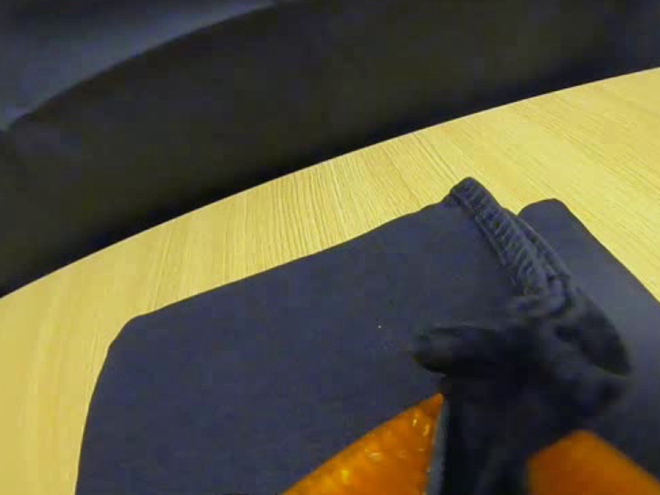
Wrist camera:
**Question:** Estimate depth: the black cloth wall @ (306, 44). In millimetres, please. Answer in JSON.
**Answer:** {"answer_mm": 366}

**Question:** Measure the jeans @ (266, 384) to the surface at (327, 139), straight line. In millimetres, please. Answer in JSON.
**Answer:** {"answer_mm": 299}

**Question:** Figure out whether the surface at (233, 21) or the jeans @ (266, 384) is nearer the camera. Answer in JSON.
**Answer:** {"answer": "jeans @ (266, 384)"}

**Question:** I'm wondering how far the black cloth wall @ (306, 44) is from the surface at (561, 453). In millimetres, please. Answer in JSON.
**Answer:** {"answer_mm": 397}

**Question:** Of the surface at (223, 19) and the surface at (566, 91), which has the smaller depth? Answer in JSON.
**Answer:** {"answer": "surface at (223, 19)"}

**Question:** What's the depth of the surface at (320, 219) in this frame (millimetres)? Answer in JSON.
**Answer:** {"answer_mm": 360}

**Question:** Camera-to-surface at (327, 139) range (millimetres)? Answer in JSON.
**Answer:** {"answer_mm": 439}

